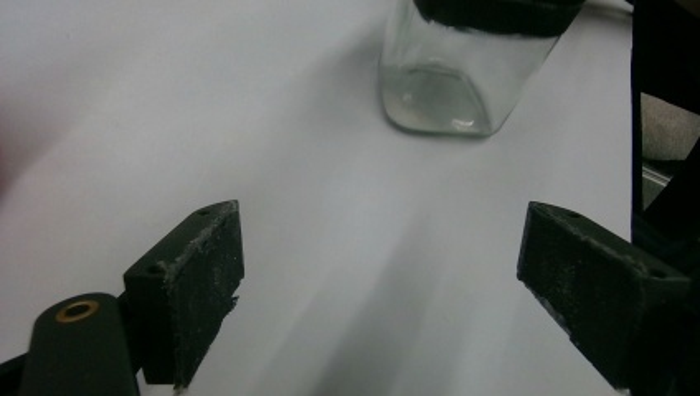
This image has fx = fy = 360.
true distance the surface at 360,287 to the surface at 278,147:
87 mm
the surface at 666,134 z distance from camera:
1302 mm
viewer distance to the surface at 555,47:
295 mm
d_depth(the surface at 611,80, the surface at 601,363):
206 mm
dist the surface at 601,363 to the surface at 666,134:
1677 mm
